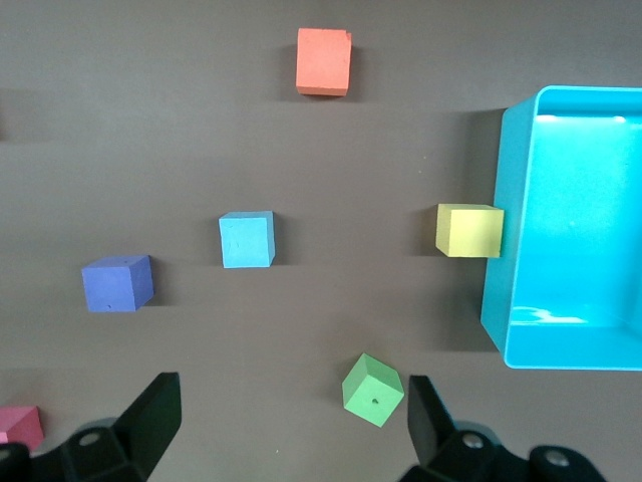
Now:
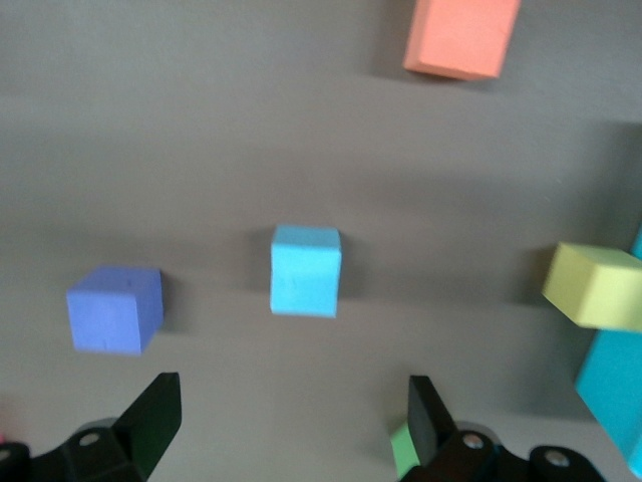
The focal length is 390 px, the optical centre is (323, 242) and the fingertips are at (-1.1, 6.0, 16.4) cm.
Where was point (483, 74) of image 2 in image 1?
[339, 89]
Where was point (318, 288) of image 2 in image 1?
[255, 246]
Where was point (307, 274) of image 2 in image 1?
[246, 236]
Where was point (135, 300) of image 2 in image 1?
[130, 270]
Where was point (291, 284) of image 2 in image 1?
[235, 245]
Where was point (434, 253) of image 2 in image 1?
[345, 221]
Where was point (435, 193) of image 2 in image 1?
[337, 176]
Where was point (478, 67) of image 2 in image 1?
[335, 85]
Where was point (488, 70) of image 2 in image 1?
[342, 87]
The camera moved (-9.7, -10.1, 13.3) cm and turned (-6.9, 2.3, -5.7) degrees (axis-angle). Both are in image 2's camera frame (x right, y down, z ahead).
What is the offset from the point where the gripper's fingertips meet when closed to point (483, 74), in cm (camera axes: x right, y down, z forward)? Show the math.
Match in image 1: (339, 89)
Lens distortion: small
Without the rotation = (339, 89) rotated by (6.9, -2.3, 5.7) degrees = (342, 34)
Parallax in x = 342 - 483 = -141 px
Pixels from centre = 342 - 323 = 19 px
Depth = (focal length * move right - pixels from centre * move ahead) / parallax = (390 * (-9.7) - 19 * 13.3) / (-141) = (-3783 - 252.7) / (-141) = -4035.7 / (-141) = 28.6 cm
Right of the camera = (x - centre x) * depth / focal length = (483 - 323) * 28.6 / 390 = 11.7 cm
Down from the camera = (y - centre y) * depth / focal length = (74 - 242) * 28.6 / 390 = -12.3 cm
Offset = (right, down, depth) - fingertips = (11.7, -12.3, 28.6) - (-1.1, 6.0, 16.4) = (12.8, -18.3, 12.2) cm
Is that point where the fingertips would close? no
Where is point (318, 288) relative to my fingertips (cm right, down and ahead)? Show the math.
Match in image 1: (255, 246)
Lens distortion: small
Without the rotation = (255, 246) rotated by (6.9, -2.3, 5.7) degrees = (241, 191)
Parallax in y = 191 - 288 = -97 px
Pixels from centre = 191 - 242 = -51 px
Depth = (focal length * move down - pixels from centre * move ahead) / parallax = (390 * (-10.1) - (-51) * 13.3) / (-97) = (-3939 - (-678.3)) / (-97) = -3260.7 / (-97) = 33.6 cm
Right of the camera = (x - centre x) * depth / focal length = (318 - 323) * 33.6 / 390 = -0.4 cm
Down from the camera = (y - centre y) * depth / focal length = (288 - 242) * 33.6 / 390 = 4.0 cm
Offset = (right, down, depth) - fingertips = (-0.4, 4.0, 33.6) - (-1.1, 6.0, 16.4) = (0.7, -2.0, 17.2) cm
Is that point where the fingertips would close? no
